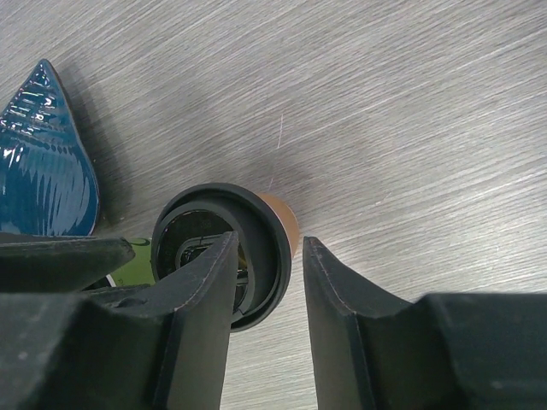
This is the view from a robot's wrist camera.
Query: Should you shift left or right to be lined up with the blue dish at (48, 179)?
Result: left
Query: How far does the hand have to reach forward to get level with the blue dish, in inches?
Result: 5.8 in
